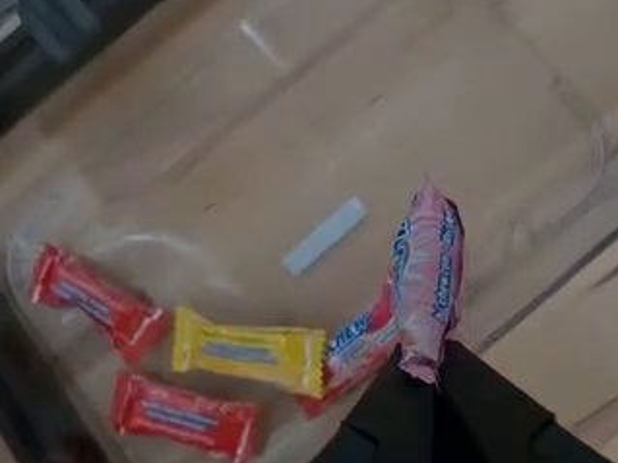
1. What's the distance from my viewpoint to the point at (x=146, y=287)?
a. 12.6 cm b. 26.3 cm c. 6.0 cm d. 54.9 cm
b
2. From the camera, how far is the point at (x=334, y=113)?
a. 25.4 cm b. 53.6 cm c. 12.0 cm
a
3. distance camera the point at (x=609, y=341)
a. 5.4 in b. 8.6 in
b
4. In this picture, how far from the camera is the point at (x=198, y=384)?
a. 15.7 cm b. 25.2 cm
b
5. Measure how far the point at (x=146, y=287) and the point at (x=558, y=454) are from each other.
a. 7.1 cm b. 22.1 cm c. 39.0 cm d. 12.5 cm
b
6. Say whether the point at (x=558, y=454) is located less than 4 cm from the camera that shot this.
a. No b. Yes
a
